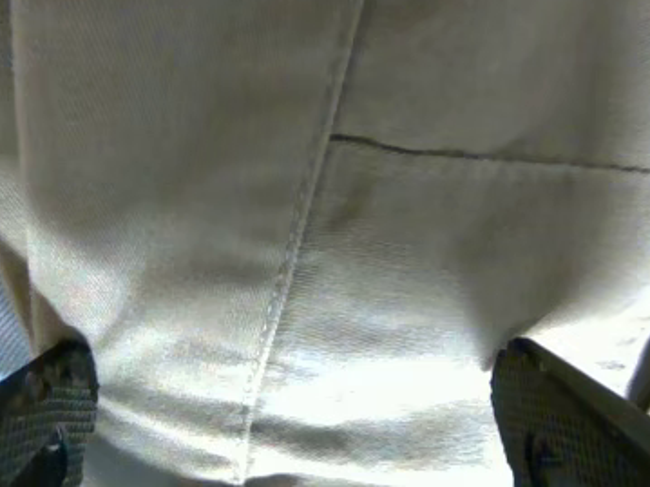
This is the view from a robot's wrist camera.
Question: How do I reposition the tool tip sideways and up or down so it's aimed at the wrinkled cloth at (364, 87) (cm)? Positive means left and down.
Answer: -1.0, -4.7

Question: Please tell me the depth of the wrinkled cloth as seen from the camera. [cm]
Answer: 7.8

